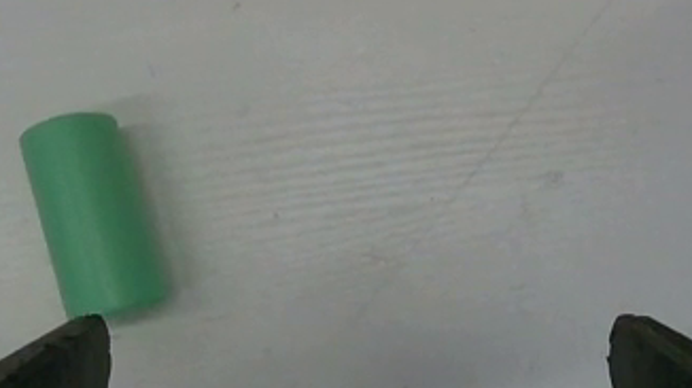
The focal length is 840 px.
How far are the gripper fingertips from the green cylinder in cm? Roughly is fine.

12

